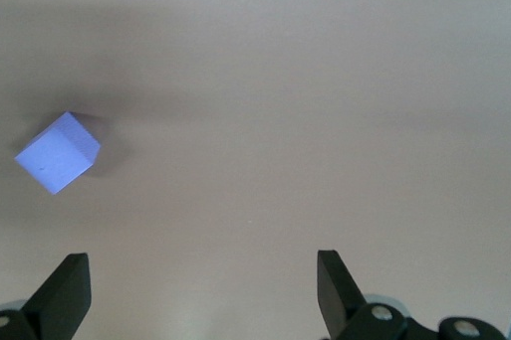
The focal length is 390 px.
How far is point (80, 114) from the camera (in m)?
0.479
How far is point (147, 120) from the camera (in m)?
0.493
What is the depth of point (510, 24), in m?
0.520
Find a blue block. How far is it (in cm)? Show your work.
Position in the image: (64, 150)
Edge pixels: (36, 178), (85, 129)
Span in the image = √((85 − 36)² + (178 − 129)²) = 69 px
Actual span ≈ 7.9 cm
Depth = focal length × actual span ÷ span in the image = 390 × 7.9 ÷ 69 = 44.7 cm
